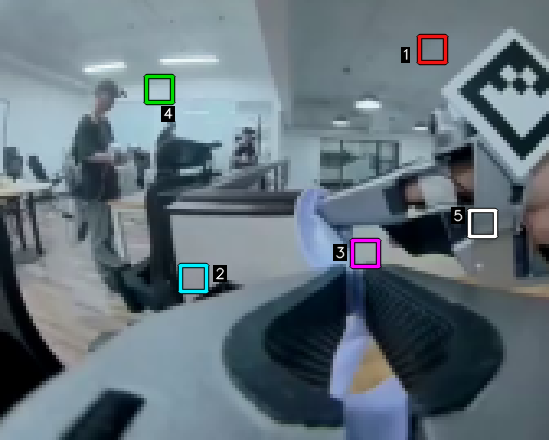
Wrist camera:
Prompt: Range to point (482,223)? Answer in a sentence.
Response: That's 8.2 centimeters.

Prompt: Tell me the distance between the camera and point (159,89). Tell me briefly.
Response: About 452.7 centimeters from the camera.

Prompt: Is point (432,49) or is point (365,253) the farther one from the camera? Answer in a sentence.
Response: Point (432,49) is further away.

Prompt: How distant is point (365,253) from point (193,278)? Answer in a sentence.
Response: I'd say 41.6 centimeters.

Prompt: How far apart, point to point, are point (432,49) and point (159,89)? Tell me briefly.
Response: About 618.9 centimeters, straight-line.

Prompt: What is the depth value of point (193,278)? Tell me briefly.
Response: Depth: 54.7 centimeters.

